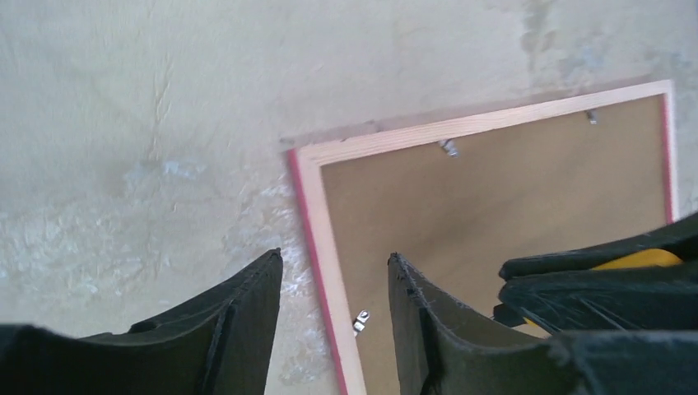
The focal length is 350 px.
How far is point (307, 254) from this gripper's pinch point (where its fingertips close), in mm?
106

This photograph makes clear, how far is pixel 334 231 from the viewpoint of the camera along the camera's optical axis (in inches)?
9.64

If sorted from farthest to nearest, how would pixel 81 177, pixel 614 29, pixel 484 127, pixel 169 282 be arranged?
1. pixel 614 29
2. pixel 484 127
3. pixel 169 282
4. pixel 81 177

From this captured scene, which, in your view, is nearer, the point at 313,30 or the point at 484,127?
the point at 313,30

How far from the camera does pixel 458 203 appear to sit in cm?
28.6

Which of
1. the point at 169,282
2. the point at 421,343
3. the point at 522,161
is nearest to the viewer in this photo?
the point at 421,343

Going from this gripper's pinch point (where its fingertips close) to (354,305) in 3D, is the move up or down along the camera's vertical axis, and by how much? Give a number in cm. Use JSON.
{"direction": "down", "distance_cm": 5.2}

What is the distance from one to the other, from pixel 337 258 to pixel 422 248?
0.07m

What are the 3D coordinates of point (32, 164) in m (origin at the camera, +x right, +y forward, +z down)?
(-0.171, 0.186, -0.019)

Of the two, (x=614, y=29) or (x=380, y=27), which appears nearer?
(x=380, y=27)

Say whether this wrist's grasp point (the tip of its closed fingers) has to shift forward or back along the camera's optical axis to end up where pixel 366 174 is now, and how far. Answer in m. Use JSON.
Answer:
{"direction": "forward", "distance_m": 0.103}

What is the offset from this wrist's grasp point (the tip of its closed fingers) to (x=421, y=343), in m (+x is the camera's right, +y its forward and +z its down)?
(0.023, -0.071, 0.007)

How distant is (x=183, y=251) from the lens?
21.8 centimetres

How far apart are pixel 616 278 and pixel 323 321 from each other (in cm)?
18.0

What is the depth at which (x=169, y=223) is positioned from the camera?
0.702 ft

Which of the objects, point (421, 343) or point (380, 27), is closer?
point (421, 343)

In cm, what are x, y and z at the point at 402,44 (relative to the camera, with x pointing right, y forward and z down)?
(3.6, 27.0, -12.0)

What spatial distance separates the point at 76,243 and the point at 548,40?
40.6 cm

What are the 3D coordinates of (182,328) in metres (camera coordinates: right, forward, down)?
(-0.035, 0.071, 0.026)

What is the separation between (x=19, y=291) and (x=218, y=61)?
168 millimetres

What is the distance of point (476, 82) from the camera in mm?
301

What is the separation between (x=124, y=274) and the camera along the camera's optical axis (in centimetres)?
20.6

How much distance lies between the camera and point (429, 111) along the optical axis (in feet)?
0.93

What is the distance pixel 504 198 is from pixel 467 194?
0.04 metres

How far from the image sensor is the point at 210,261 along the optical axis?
225 mm

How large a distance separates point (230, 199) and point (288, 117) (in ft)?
0.22

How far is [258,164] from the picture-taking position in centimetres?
23.3
